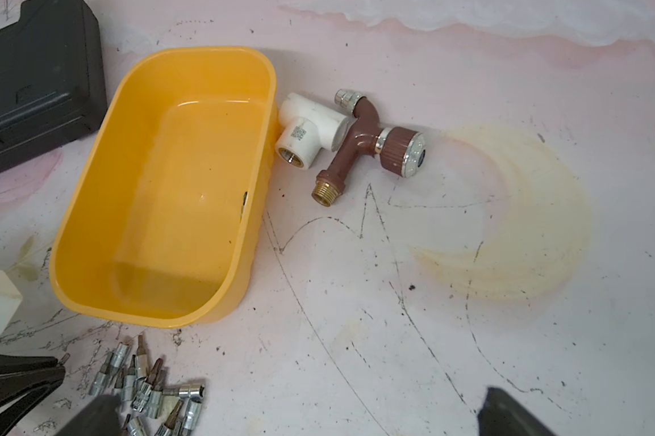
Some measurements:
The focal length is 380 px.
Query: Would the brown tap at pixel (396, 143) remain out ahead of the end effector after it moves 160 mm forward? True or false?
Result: True
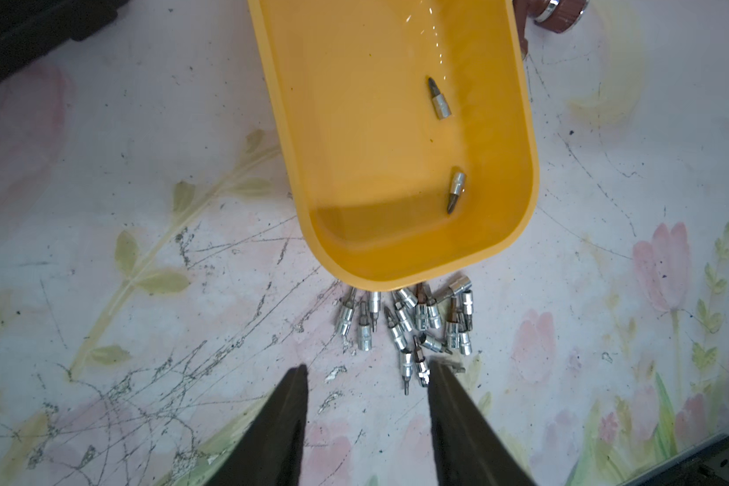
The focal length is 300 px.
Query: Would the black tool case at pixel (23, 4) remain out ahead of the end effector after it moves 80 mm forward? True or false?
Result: True
